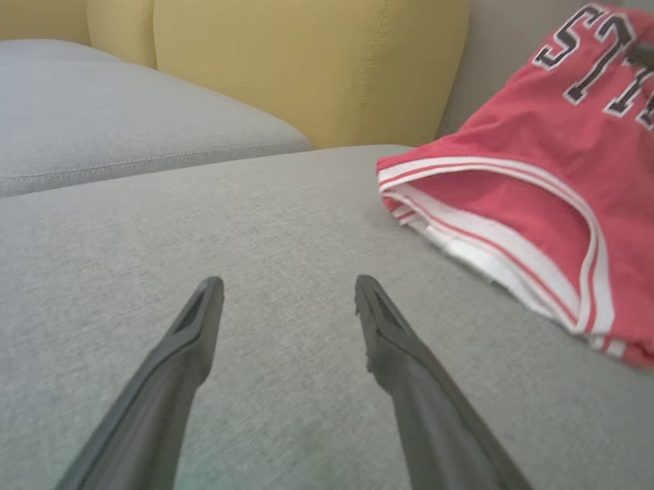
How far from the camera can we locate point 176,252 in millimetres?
191

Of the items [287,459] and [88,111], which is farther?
[88,111]

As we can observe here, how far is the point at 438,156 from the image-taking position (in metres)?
0.251

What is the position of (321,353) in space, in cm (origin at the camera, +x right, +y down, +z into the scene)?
(-0.2, 5.0, 15.1)

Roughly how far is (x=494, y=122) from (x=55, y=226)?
1.014 ft

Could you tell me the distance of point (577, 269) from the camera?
22.2 centimetres

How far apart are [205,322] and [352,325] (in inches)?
3.96

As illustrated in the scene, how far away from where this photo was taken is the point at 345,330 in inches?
6.55

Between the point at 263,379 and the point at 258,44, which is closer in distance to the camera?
the point at 263,379

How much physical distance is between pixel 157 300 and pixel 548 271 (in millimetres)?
232

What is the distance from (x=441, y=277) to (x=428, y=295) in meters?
0.025

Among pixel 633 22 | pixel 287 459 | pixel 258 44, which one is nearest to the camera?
pixel 287 459

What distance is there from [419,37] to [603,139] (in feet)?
1.673

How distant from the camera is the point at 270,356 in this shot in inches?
5.65

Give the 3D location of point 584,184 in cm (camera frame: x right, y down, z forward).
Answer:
(16.6, -3.9, 23.3)

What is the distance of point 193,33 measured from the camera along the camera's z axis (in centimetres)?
101.7

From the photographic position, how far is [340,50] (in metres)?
0.635

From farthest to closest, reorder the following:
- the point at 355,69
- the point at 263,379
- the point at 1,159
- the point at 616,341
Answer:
the point at 355,69
the point at 1,159
the point at 616,341
the point at 263,379

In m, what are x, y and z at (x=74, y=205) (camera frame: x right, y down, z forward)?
(-0.191, -0.030, 0.232)

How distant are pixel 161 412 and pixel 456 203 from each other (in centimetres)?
24.0

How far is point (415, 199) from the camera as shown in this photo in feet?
0.836

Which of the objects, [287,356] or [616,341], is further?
[616,341]

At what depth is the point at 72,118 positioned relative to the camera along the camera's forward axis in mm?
481
